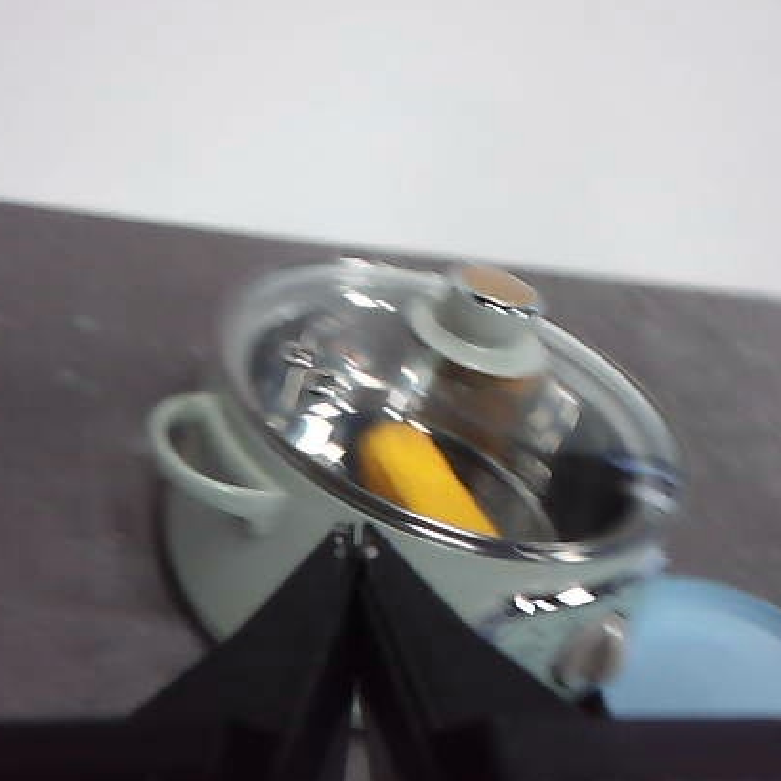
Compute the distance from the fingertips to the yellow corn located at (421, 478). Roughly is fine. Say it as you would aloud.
Thirty-two centimetres
